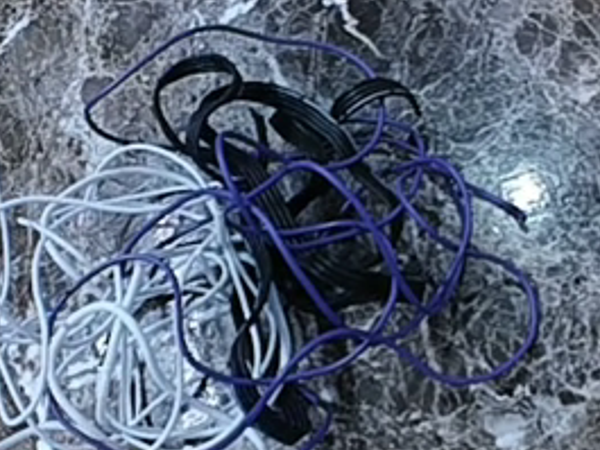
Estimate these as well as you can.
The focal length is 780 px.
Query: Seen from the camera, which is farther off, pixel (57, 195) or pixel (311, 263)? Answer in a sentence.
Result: Ranking pixel (57, 195) and pixel (311, 263) by depth, the farther comes out as pixel (57, 195).
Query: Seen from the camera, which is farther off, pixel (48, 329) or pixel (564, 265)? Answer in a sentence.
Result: Ranking pixel (48, 329) and pixel (564, 265) by depth, the farther comes out as pixel (48, 329).
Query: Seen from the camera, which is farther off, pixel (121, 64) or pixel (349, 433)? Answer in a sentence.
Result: Ranking pixel (121, 64) and pixel (349, 433) by depth, the farther comes out as pixel (121, 64).
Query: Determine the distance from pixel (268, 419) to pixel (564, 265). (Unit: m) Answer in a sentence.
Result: The segment joining pixel (268, 419) and pixel (564, 265) has a length of 0.093 meters.
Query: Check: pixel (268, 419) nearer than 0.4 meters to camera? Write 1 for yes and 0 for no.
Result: 1
